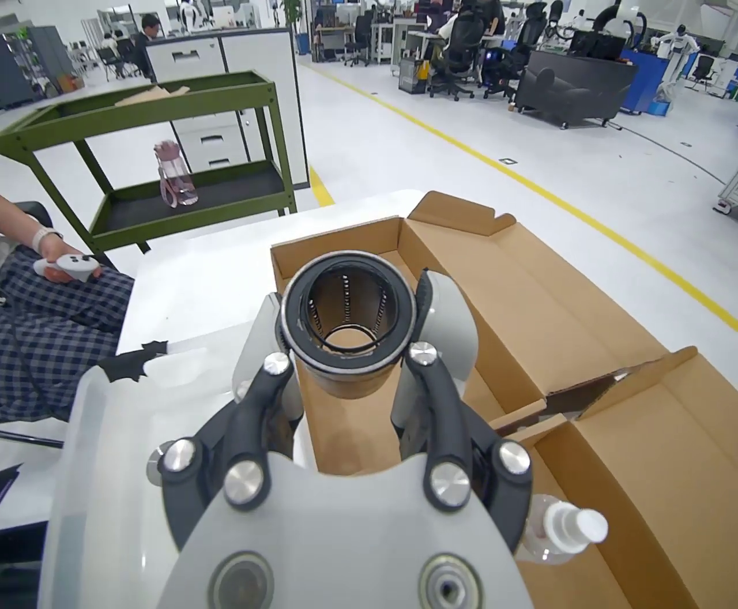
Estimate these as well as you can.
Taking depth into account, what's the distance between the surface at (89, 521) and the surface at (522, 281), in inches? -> 23
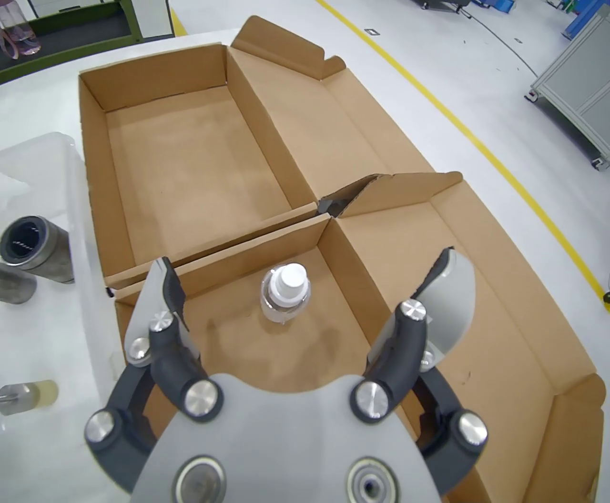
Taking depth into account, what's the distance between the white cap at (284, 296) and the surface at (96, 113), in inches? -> 15
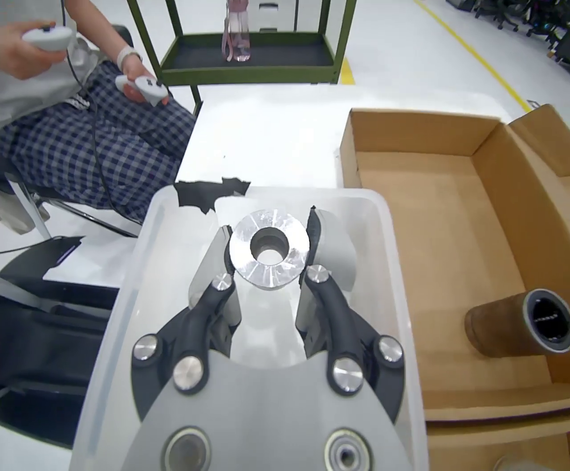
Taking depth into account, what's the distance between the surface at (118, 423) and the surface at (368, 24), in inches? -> 126
